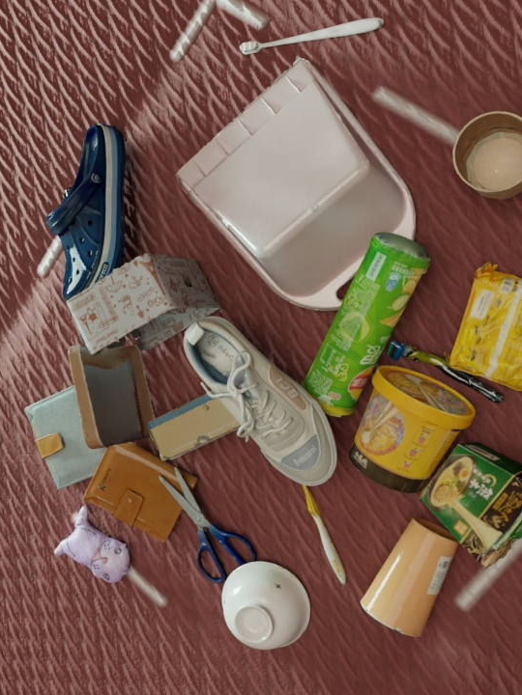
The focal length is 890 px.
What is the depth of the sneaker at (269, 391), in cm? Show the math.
Edge pixels: (183, 334), (335, 469)
Actual size across the line of sight ≈ 23.5 cm
Size in pixels = sqrt((335 - 183)^2 + (469 - 334)^2) = 203 px
Distance from the camera = focal length * actual size / size in pixels = 890 * 23.5 / 203 = 103.0 cm
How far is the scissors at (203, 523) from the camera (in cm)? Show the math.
Edge pixels: (159, 476), (247, 563)
Actual size across the line of sight ≈ 16.4 cm
Size in pixels = sqrt((247 - 159)^2 + (563 - 476)^2) = 124 px
Distance from the camera = focal length * actual size / size in pixels = 890 * 16.4 / 124 = 117.7 cm
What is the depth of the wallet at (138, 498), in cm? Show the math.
Edge pixels: (97, 467), (181, 511)
Actual size across the line of sight ≈ 12.9 cm
Size in pixels = sqrt((181 - 97)^2 + (511 - 467)^2) = 95 px
Distance from the camera = focal length * actual size / size in pixels = 890 * 12.9 / 95 = 120.9 cm
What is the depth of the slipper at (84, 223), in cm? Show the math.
Edge pixels: (89, 127), (84, 289)
Actual size across the line of sight ≈ 21.5 cm
Size in pixels = sqrt((89 - 84)^2 + (289 - 127)^2) = 162 px
Distance from the camera = focal length * actual size / size in pixels = 890 * 21.5 / 162 = 118.1 cm
